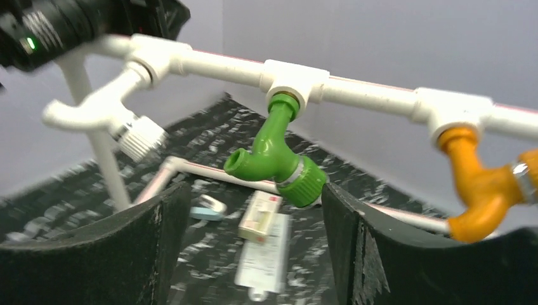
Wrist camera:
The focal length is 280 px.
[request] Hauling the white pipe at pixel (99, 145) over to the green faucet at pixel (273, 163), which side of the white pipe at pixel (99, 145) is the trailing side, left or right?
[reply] left
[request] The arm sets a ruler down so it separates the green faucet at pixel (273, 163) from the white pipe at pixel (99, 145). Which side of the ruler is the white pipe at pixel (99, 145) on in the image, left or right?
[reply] left
